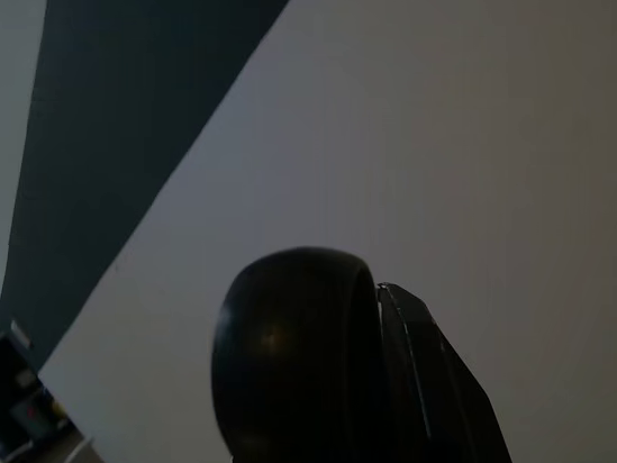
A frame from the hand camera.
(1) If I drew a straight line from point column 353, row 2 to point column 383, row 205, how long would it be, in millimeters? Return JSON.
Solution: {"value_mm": 115}
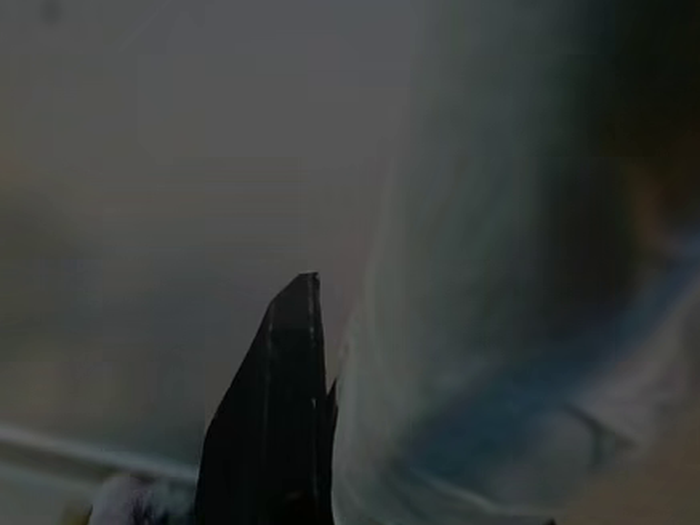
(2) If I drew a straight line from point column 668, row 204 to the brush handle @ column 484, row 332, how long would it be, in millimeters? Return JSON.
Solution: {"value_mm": 54}
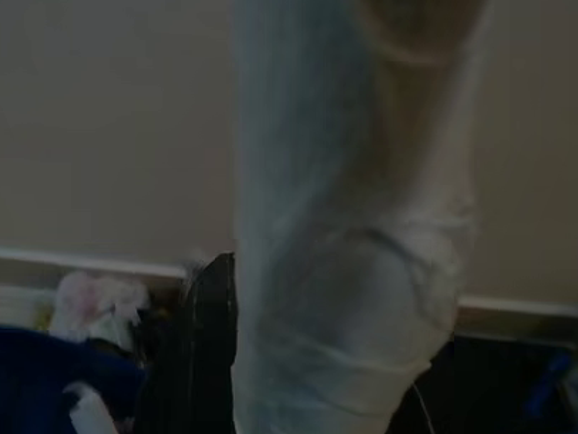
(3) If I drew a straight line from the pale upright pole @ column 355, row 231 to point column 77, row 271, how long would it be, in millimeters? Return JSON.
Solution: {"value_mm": 831}
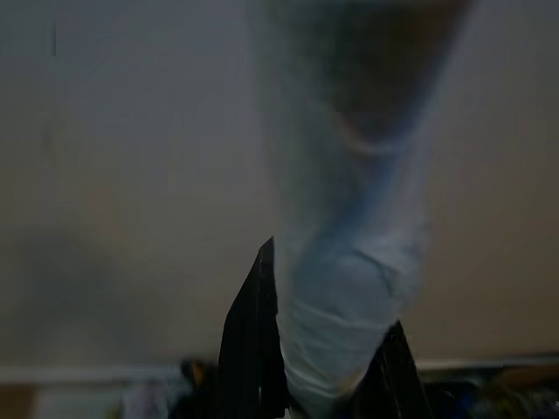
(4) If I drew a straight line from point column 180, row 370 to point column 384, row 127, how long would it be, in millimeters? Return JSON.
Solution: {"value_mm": 773}
